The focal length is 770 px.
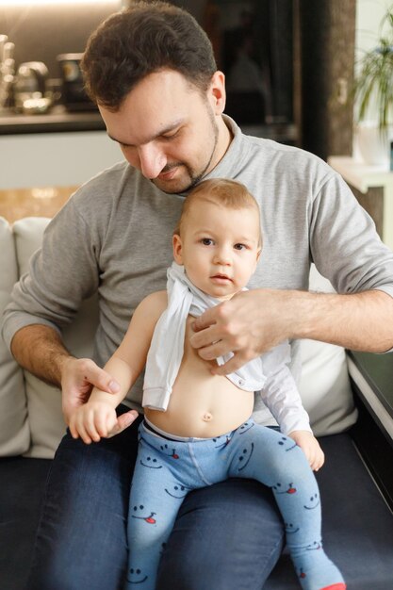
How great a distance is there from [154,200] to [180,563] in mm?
728

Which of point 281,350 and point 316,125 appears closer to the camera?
point 281,350

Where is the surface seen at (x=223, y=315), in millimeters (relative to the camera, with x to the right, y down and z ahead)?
(47, 35, 1326)

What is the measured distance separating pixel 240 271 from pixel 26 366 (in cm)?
56

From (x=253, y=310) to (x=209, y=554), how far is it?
1.36 ft

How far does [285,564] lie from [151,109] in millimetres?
877

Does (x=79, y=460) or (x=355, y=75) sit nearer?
(x=79, y=460)

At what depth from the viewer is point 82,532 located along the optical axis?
133 centimetres

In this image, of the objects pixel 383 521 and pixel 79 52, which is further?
pixel 79 52

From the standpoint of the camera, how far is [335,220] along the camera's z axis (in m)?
1.53

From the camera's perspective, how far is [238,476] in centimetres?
142

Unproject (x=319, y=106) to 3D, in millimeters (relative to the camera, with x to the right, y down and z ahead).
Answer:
(624, -957, 3922)

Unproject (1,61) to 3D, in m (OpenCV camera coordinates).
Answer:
(-1.12, -1.34, 4.41)

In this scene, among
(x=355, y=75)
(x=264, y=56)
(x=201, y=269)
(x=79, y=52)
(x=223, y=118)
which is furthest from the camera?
(x=79, y=52)

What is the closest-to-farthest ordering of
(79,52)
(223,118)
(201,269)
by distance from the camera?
1. (201,269)
2. (223,118)
3. (79,52)

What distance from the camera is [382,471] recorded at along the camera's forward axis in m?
1.63

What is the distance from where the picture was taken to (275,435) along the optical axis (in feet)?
4.56

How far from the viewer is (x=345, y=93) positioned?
3432mm

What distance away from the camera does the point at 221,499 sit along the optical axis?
4.50 feet

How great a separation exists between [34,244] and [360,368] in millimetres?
809

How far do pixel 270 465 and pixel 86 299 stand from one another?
0.64 m

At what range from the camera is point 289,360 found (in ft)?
4.95

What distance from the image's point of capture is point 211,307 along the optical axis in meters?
1.41
